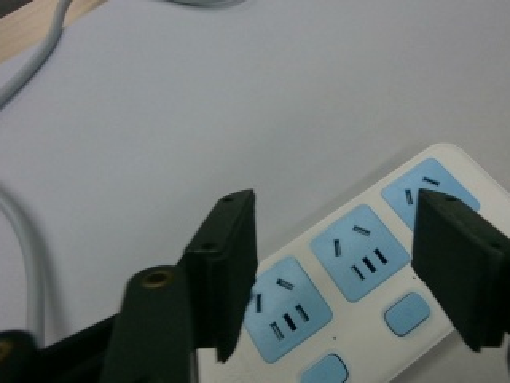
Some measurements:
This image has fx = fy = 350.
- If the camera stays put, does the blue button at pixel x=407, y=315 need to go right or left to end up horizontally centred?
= left
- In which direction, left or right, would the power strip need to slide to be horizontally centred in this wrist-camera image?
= left
